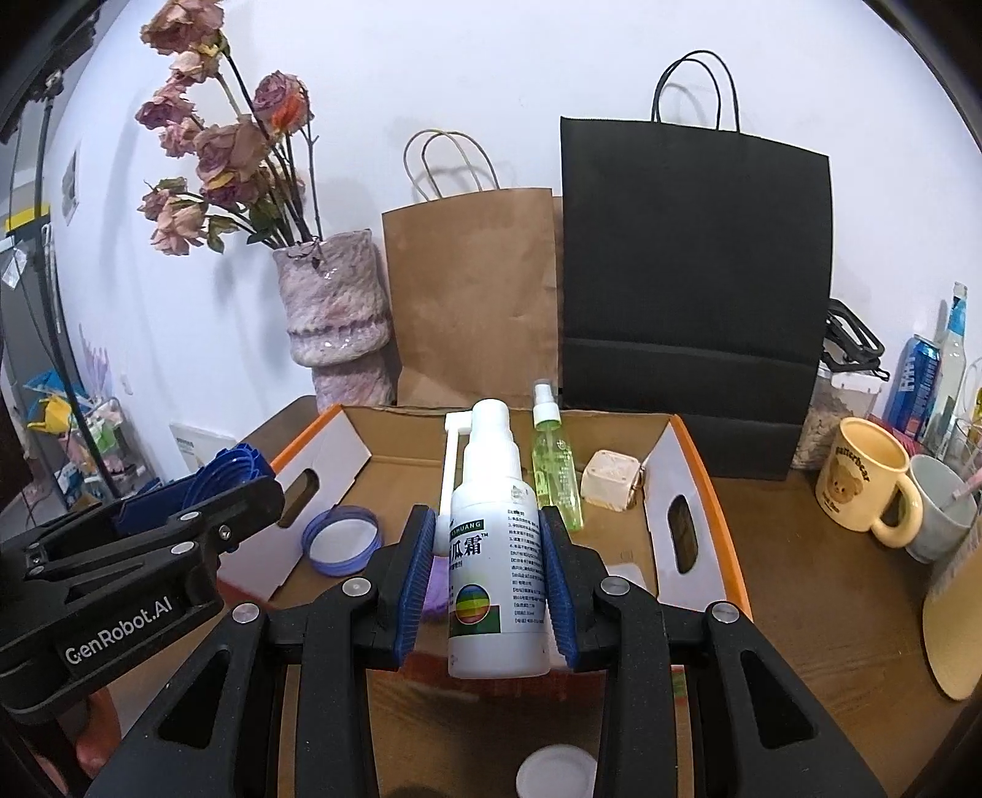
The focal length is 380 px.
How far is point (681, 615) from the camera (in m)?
0.068
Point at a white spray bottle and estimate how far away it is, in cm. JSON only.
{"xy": [496, 553], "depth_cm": 9.6}
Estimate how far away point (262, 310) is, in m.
0.552
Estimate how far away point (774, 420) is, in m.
0.280
